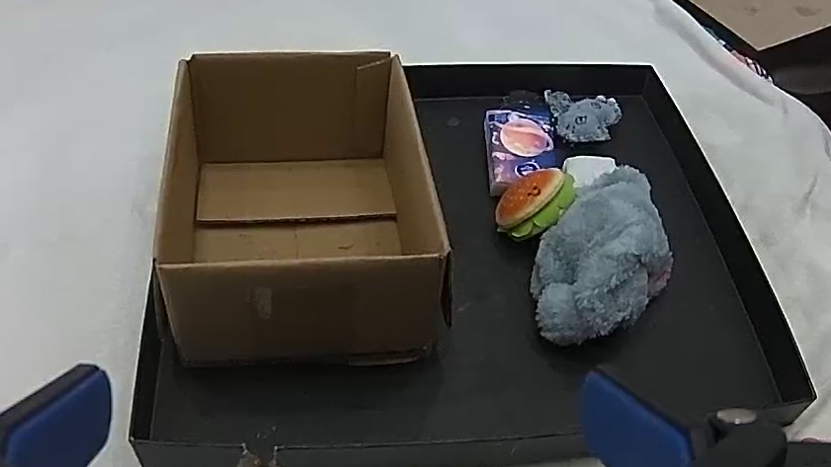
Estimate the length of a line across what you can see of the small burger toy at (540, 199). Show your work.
Real size ≈ 6.3 cm
Edge pixels: (496, 227), (574, 179)
Size in the image = √((574 - 496)² + (227 - 179)²) = 92 px
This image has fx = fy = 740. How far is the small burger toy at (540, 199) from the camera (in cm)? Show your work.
Depth = focal length · real size / size in the image = 740 · 6.3 / 92 = 50.7 cm
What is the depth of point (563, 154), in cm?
56.6
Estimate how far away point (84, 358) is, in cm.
43.1
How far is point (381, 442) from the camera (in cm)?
39.3
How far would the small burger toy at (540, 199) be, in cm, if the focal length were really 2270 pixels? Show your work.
Depth = focal length · real size / size in the image = 2270 · 6.3 / 92 = 155.4 cm
